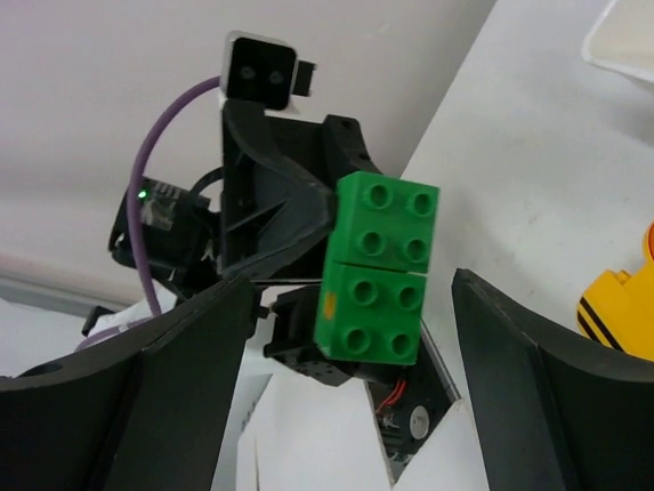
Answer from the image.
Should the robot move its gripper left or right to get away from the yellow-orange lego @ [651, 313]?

left

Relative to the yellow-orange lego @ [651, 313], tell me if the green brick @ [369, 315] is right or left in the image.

left

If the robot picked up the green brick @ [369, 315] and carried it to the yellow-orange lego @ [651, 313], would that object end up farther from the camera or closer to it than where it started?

farther

